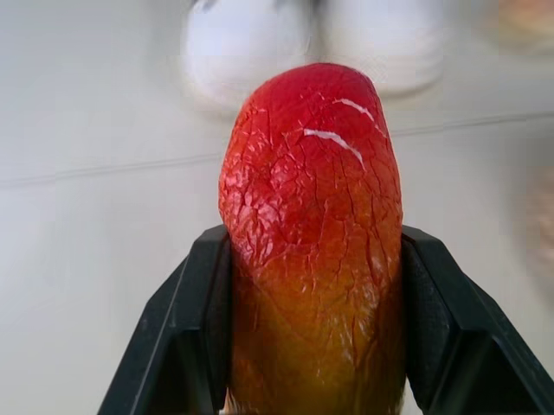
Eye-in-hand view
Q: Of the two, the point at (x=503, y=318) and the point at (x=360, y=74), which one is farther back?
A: point at (x=360, y=74)
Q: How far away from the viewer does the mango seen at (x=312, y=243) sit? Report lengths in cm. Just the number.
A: 7.0
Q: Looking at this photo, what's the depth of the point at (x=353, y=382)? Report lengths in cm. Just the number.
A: 6.4
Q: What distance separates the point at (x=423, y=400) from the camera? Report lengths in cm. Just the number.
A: 6.5
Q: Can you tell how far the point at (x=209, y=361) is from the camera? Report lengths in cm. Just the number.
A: 6.1
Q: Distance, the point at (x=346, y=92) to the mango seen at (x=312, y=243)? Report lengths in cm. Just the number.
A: 4.1
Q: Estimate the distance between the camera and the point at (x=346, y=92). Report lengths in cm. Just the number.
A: 8.5
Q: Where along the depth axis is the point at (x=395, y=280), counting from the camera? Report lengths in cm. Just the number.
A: 7.2
